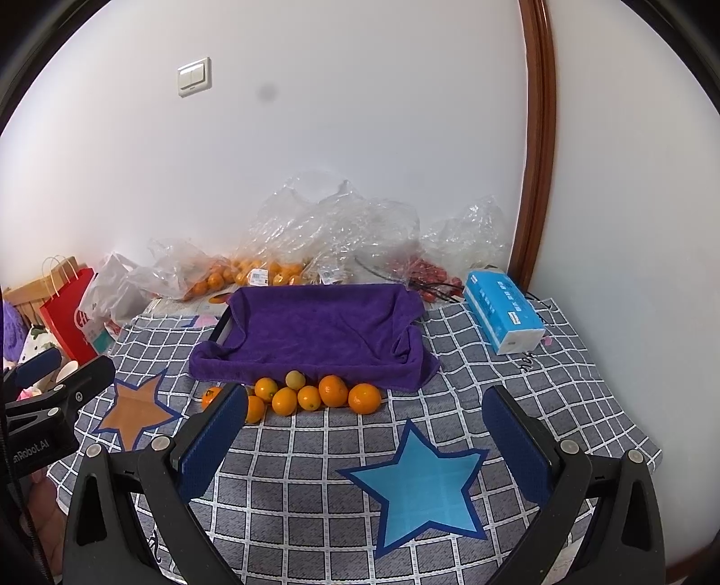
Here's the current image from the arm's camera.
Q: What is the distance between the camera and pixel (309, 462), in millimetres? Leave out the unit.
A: 275
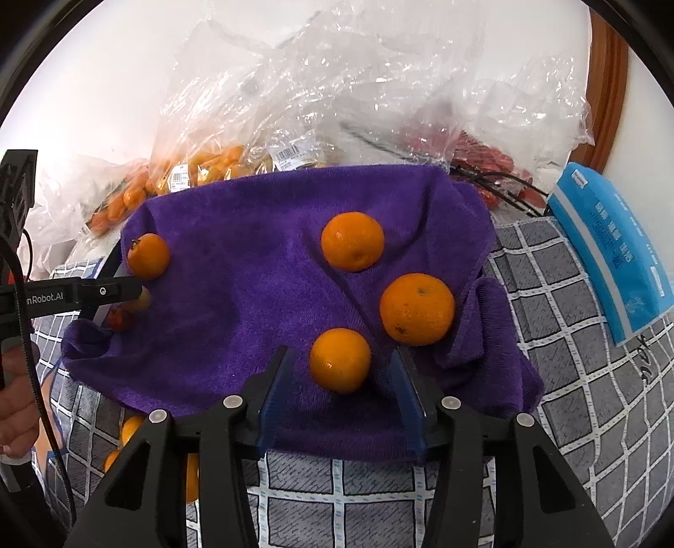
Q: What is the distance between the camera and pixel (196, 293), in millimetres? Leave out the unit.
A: 180
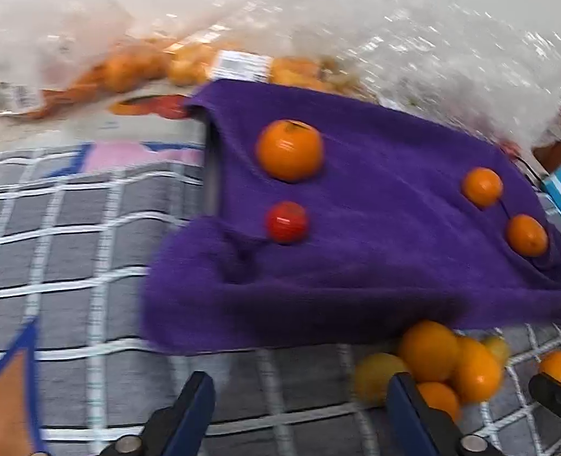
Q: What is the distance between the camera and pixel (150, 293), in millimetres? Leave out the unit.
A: 129
